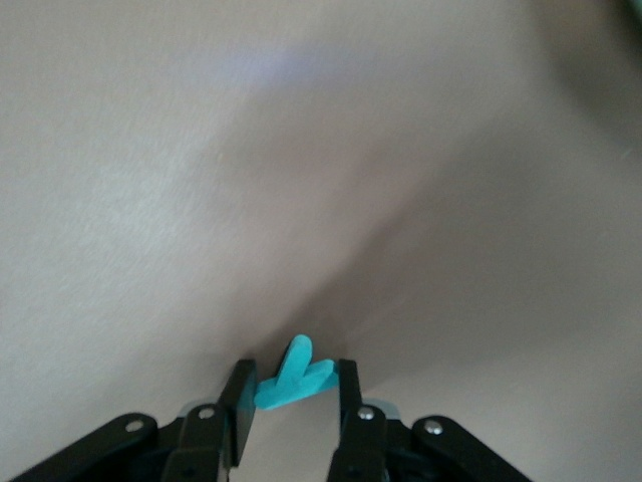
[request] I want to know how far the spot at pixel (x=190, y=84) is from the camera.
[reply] approximately 137 millimetres
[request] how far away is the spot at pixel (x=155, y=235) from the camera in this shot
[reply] approximately 147 millimetres
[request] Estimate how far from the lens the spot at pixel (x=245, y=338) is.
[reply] approximately 157 millimetres
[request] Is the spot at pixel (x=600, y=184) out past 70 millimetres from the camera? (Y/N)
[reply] Y
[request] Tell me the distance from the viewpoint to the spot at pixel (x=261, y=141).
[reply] approximately 142 millimetres
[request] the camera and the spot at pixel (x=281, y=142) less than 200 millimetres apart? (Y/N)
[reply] Y
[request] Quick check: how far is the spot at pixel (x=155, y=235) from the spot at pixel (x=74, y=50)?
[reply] approximately 69 millimetres
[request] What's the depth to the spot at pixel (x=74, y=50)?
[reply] approximately 133 millimetres
